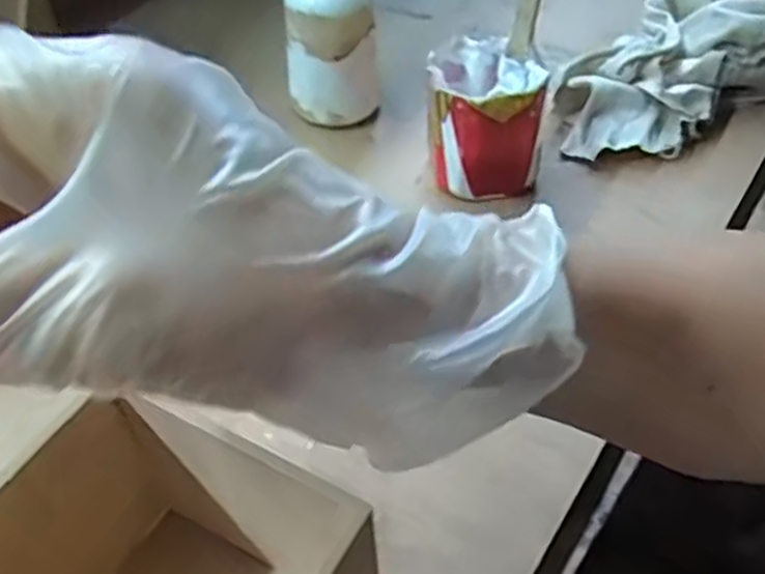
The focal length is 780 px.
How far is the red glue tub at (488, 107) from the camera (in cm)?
47.6
